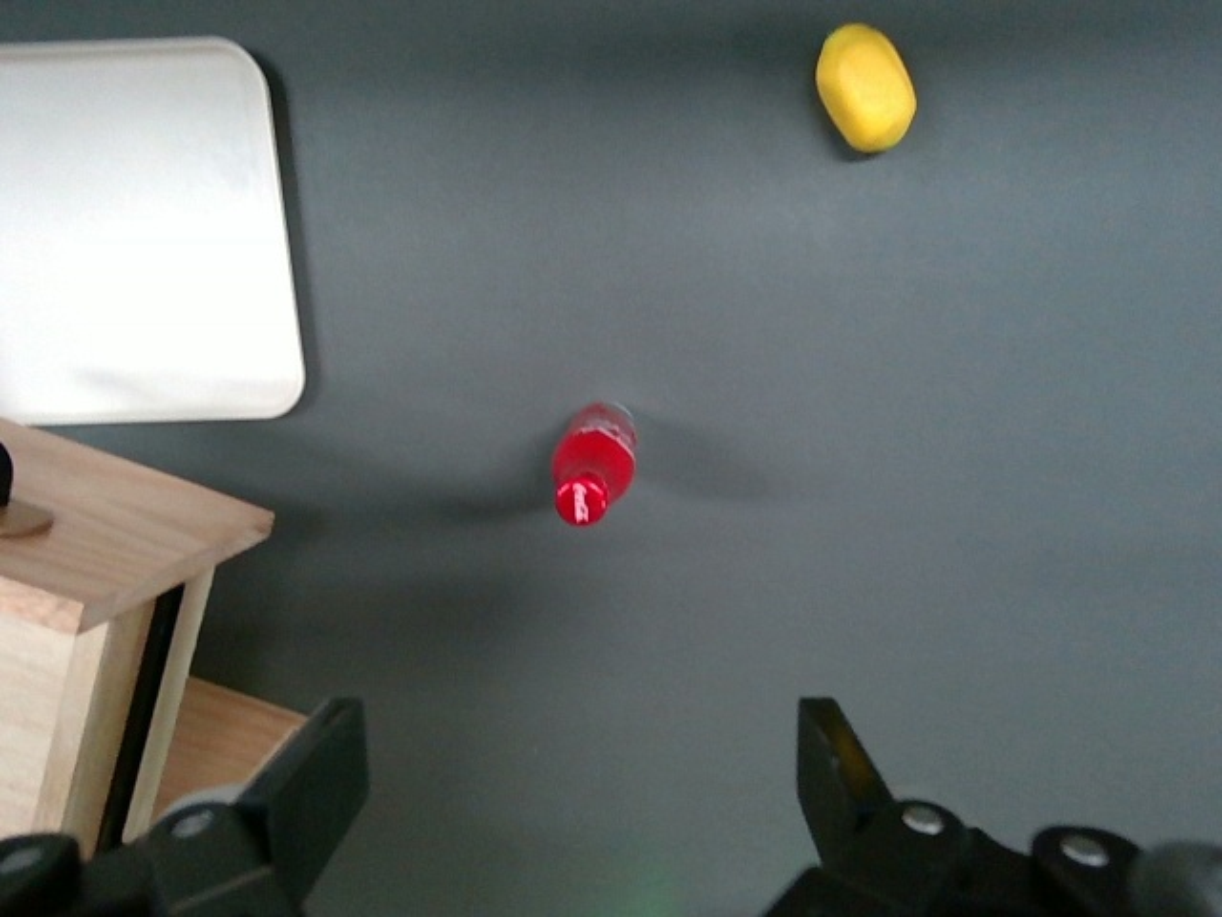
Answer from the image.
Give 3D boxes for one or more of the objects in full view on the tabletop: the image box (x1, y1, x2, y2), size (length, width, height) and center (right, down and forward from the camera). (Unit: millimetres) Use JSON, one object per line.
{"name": "red bottle", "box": [552, 403, 638, 527], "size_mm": [44, 42, 186], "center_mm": [-8, -9, 484]}

